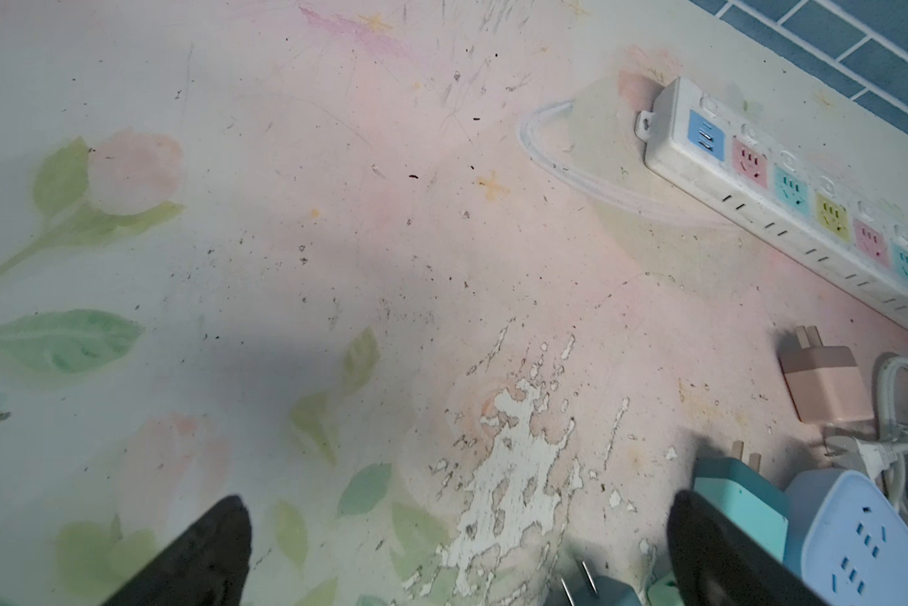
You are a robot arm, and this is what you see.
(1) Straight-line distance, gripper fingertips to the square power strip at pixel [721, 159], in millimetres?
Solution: 319 millimetres.
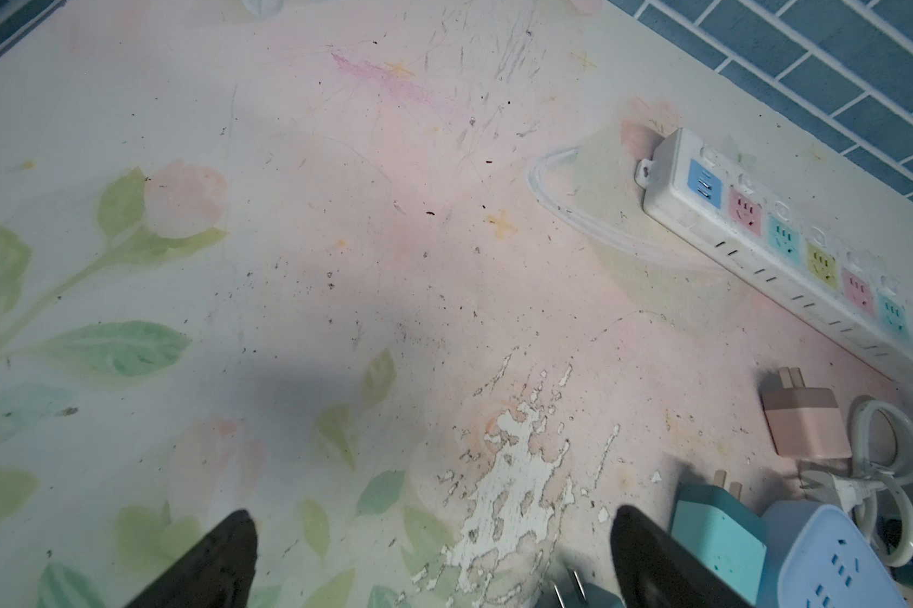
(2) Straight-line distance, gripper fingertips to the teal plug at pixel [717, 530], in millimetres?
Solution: 201 millimetres.
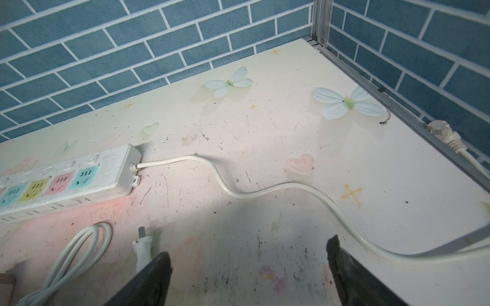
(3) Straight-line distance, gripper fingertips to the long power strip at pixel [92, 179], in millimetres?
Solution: 280 millimetres.
